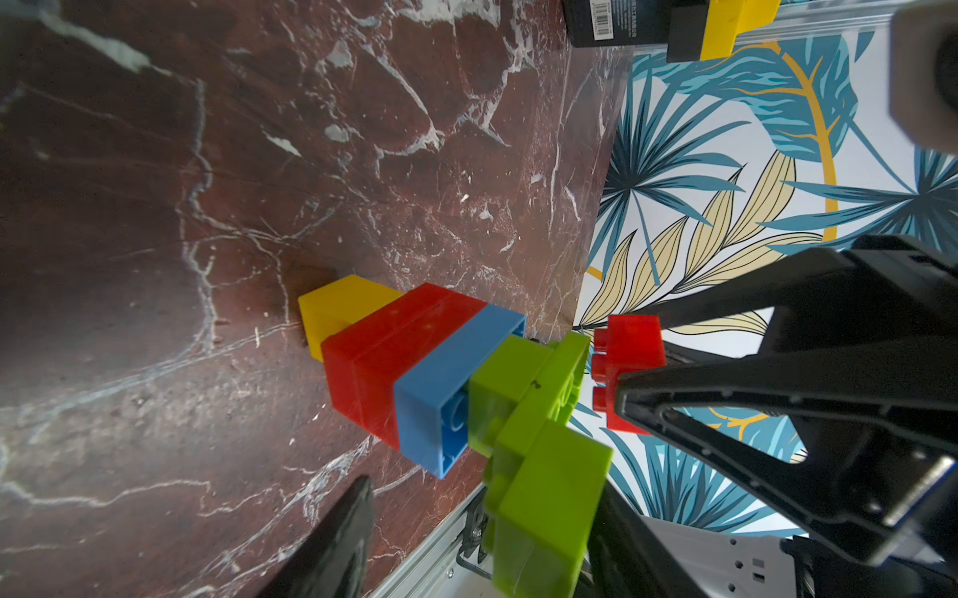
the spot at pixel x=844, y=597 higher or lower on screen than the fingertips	lower
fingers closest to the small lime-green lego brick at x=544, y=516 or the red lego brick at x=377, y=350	the small lime-green lego brick
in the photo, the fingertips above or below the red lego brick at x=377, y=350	below
